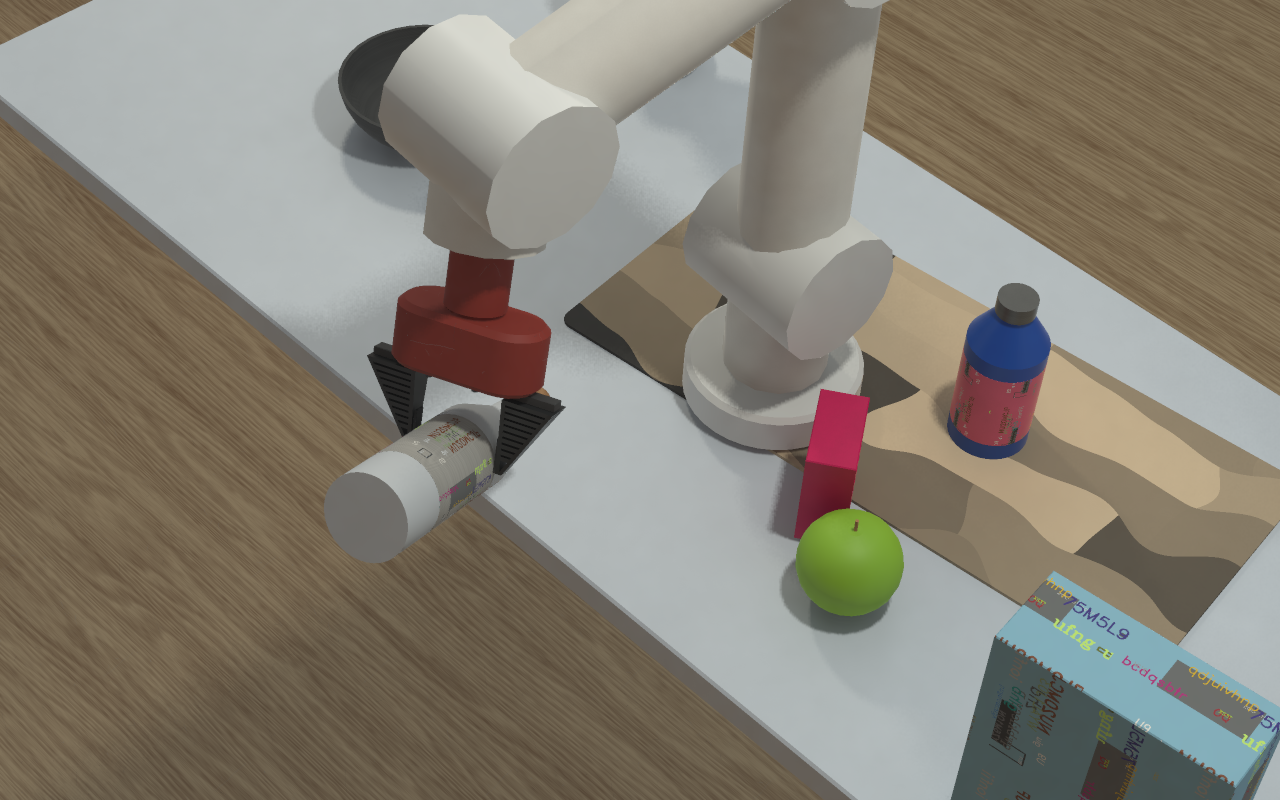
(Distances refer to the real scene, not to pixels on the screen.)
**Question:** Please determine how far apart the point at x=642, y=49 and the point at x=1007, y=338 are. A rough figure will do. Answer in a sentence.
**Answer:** In the real scene, the point at x=642, y=49 and the point at x=1007, y=338 are separated by 0.4 meters, point to point.

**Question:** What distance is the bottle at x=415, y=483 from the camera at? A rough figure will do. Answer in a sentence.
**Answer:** From the lens, the bottle at x=415, y=483 is about 1.4 meters away.

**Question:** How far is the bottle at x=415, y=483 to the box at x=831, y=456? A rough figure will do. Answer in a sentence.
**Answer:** The real-world distance between the bottle at x=415, y=483 and the box at x=831, y=456 is approximately 0.3 meters.

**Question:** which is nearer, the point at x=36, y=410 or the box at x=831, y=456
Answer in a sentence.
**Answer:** Between the point at x=36, y=410 and the box at x=831, y=456, the one closer to the camera is the box at x=831, y=456.

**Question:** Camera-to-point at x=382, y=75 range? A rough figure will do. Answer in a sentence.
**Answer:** The point at x=382, y=75 lies at roughly 1.9 meters from the camera.

